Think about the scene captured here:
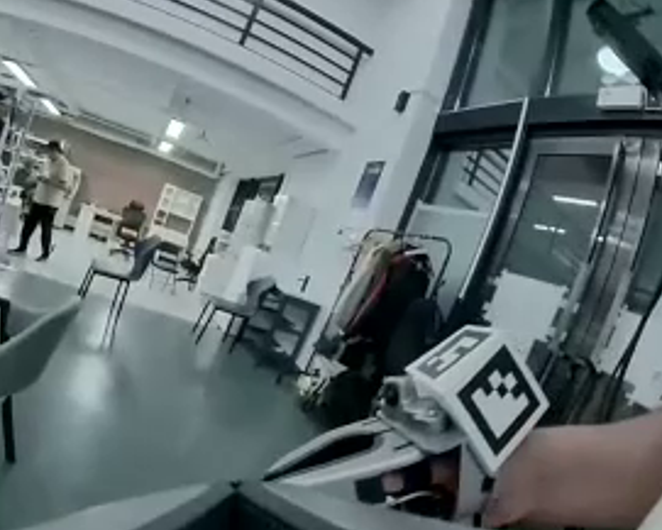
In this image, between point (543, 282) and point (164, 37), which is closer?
point (543, 282)

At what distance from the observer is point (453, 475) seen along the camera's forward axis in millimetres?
217

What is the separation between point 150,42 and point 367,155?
7.355 ft

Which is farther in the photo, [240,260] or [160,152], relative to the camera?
[160,152]

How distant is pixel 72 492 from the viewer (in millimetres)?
945

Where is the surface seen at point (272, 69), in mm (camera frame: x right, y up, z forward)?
(-489, 1870, 3337)

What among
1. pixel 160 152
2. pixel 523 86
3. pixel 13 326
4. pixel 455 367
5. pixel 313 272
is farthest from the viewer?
pixel 160 152

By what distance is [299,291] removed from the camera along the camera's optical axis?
3.66 m

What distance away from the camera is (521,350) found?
204.7 cm

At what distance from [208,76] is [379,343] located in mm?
2770

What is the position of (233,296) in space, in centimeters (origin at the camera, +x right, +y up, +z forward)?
(-104.1, -33.6, 386.8)

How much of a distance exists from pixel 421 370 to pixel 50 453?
1.53 meters

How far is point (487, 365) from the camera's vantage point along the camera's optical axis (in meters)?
0.23

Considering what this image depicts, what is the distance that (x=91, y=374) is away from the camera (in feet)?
5.71

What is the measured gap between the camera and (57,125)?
444.9 centimetres

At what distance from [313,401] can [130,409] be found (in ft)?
4.71

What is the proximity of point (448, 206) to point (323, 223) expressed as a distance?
1.28 meters

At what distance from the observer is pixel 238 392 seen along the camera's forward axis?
2482mm

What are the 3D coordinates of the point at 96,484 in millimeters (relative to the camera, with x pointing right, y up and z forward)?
(-843, -825, 1046)

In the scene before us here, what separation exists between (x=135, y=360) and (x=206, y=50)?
2752mm

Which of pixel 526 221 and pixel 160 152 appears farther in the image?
pixel 160 152

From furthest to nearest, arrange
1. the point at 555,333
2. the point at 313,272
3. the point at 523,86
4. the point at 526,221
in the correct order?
the point at 313,272
the point at 523,86
the point at 526,221
the point at 555,333

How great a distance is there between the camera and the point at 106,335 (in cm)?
231.8
